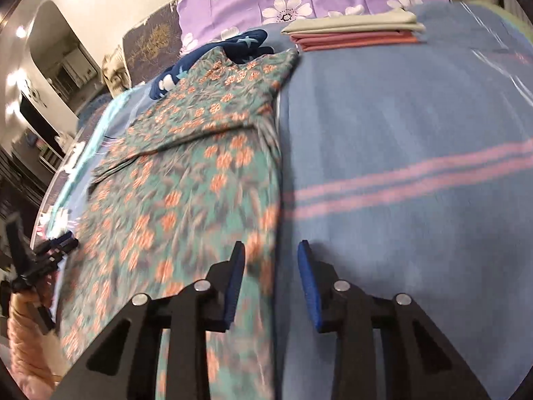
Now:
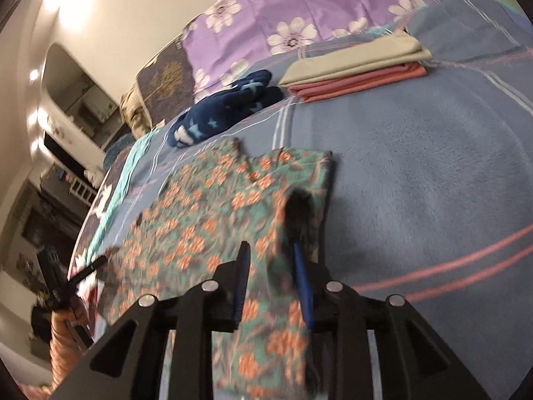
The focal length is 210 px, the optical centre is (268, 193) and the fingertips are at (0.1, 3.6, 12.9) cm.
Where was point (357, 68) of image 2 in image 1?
[357, 27]
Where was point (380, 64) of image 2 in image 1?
[378, 27]
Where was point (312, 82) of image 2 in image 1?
[313, 33]
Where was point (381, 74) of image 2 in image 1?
[378, 36]
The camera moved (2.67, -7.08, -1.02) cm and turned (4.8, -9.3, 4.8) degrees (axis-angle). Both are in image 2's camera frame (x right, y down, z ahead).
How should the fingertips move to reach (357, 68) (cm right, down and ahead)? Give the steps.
In image 1: (357, 27)
Lens distortion: too large to triangulate
Depth ≈ 21.8 cm
Right of the camera ≈ 11.5 cm
Down from the camera ≈ -16.1 cm
From the fingertips = (right, down, depth) − fingertips = (11.5, -16.1, 21.8) − (0.1, 3.6, 12.9) = (11.4, -19.7, 8.9) cm
Is that point where the fingertips would close? no
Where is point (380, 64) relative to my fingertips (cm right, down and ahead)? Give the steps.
In image 1: (378, 27)
Lens distortion: too large to triangulate
Depth ≈ 19.9 cm
Right of the camera ≈ 14.1 cm
Down from the camera ≈ -16.3 cm
From the fingertips = (right, down, depth) − fingertips = (14.1, -16.3, 19.9) − (0.1, 3.6, 12.9) = (14.0, -19.9, 7.0) cm
Is that point where the fingertips would close? no
